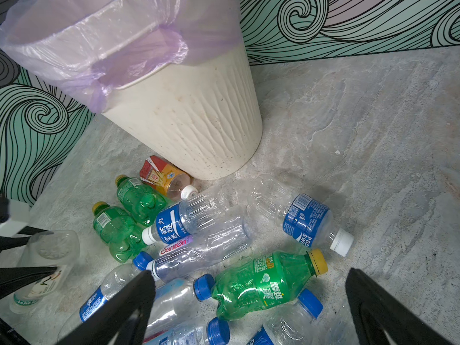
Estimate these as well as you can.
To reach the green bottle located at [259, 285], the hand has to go right.
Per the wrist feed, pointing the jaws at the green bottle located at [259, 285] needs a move down.
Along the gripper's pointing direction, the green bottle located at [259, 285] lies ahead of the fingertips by 9.8 centimeters.
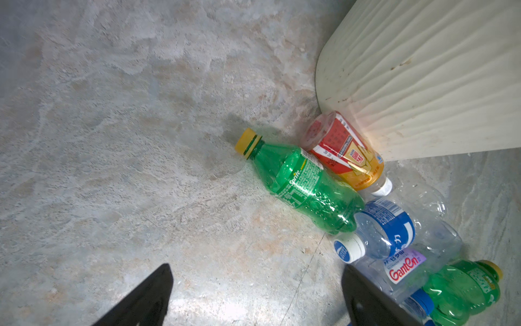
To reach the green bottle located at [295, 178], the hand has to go right.
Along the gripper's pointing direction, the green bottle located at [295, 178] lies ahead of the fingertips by 10.5 centimeters.
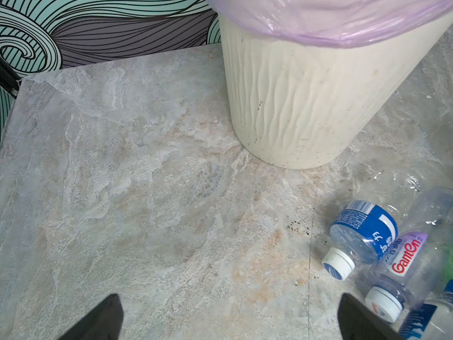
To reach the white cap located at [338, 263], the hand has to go right.
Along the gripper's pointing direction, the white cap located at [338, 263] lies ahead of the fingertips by 12.7 centimeters.
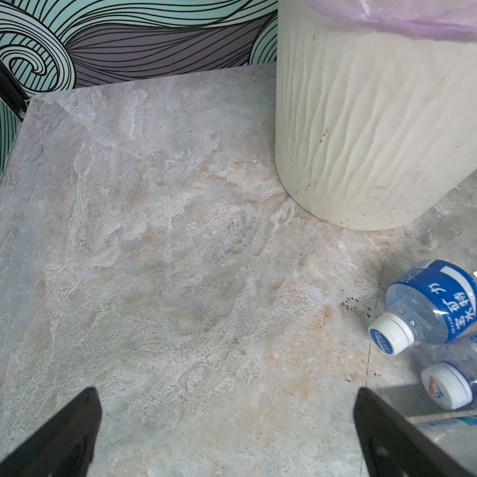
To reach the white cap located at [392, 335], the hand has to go right.
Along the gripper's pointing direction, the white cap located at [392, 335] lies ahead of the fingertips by 11.4 centimeters.
